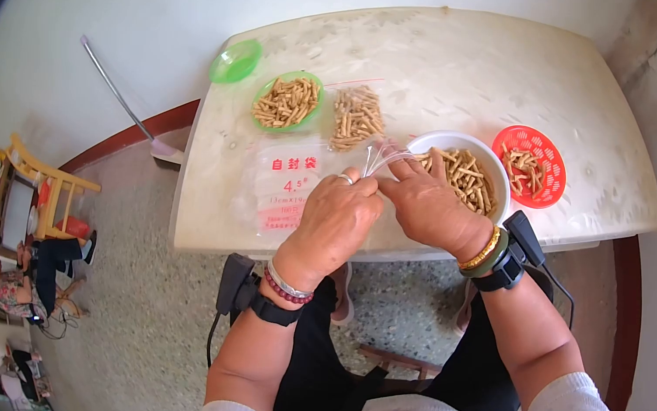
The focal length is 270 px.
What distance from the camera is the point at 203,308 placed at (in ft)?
3.188

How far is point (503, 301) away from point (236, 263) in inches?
11.91

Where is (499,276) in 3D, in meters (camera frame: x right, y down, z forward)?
(0.180, 0.075, 0.238)

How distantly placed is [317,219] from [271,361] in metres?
0.185

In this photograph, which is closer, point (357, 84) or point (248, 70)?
point (357, 84)

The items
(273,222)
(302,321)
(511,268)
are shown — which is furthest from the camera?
(273,222)

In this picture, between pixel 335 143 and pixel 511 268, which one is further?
pixel 335 143

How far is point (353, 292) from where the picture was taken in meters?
0.853

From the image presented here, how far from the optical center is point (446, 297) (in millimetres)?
787

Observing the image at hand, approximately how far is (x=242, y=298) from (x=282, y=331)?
0.061m

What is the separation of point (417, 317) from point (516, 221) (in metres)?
0.634

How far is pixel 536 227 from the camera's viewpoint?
0.393 meters

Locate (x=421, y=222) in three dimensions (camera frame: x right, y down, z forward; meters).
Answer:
(0.100, 0.018, 0.278)

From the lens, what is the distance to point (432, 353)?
735mm

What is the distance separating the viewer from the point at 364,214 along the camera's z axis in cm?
27.6

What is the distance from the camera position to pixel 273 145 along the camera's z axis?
541mm

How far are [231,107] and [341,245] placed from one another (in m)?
0.529

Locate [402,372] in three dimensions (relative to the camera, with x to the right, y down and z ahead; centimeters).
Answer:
(23.3, 54.7, 73.4)

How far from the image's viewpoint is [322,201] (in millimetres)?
287

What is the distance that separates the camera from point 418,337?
30.20 inches

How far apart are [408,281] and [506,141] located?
0.560m

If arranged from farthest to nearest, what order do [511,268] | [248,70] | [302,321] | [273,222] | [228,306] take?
[248,70] → [273,222] → [302,321] → [228,306] → [511,268]
